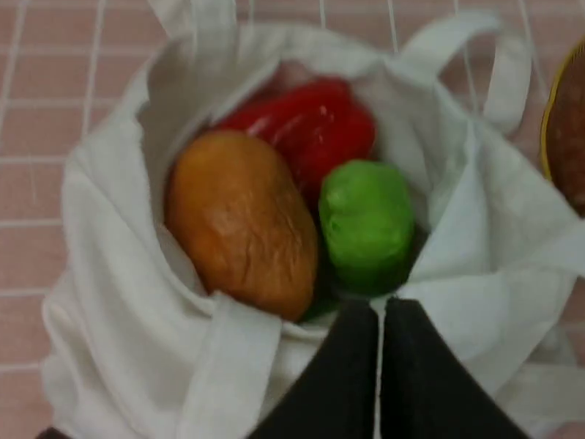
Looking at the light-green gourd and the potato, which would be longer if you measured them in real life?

The potato.

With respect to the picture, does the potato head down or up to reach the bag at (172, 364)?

Down.

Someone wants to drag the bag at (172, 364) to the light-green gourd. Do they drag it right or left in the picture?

Right.

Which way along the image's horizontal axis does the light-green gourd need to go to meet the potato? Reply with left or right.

Left.

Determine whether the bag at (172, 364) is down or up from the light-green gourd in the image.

Down.

